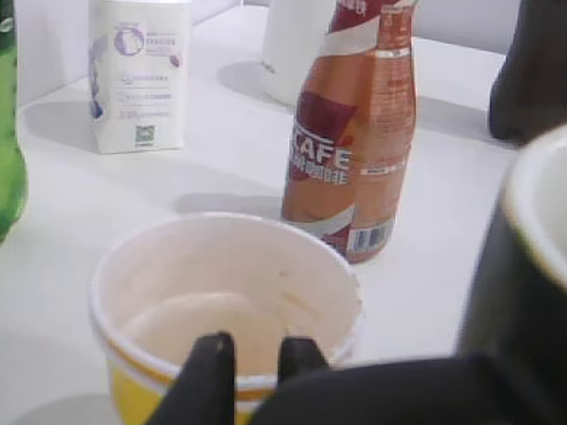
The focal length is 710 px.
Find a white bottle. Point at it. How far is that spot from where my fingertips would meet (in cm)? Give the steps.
Where the fingertips would meet: pixel (255, 406), depth ≈ 12.0 cm
White bottle: pixel (140, 2), depth ≈ 38.8 cm
Ahead = object depth − fingertip depth = 38.8 − 12.0 = 26.8 cm
Right of the fingertips ≈ -5.6 cm
Down from the fingertips ≈ -14.0 cm
Straight-line distance = √(ahead² + right² + down²) = √(26.8² + (-5.6)² + (-14.0)²) = 30.8 cm
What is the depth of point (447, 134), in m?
0.500
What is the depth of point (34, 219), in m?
0.360
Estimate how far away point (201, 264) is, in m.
0.219
